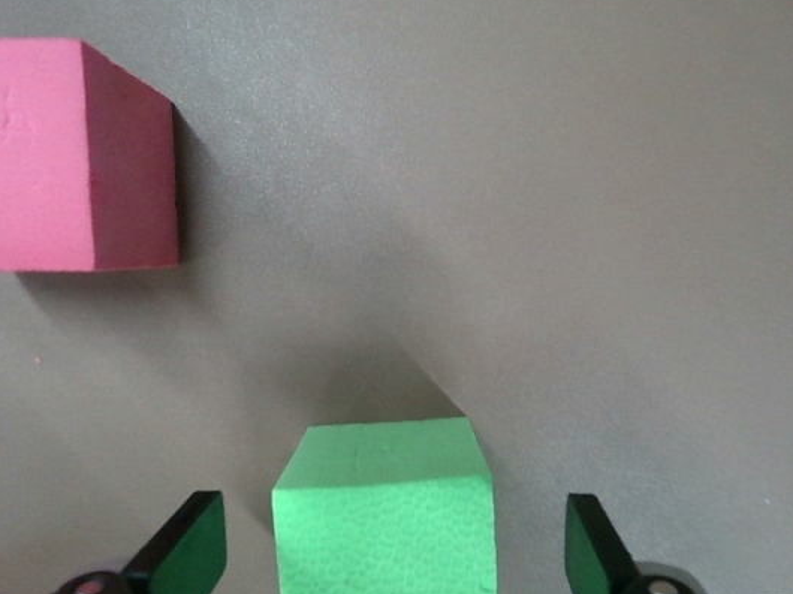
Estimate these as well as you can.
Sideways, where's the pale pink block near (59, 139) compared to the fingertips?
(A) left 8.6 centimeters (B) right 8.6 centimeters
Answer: A
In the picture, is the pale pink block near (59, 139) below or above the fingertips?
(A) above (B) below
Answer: A
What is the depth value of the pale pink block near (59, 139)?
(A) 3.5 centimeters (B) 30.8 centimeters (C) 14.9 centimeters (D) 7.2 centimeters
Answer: C
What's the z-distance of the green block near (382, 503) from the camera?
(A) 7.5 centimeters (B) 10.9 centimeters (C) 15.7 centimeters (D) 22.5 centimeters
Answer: C
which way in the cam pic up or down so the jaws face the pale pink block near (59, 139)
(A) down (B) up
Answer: B
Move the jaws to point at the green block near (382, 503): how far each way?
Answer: Left 0.3 centimeters, up 1.0 centimeters.
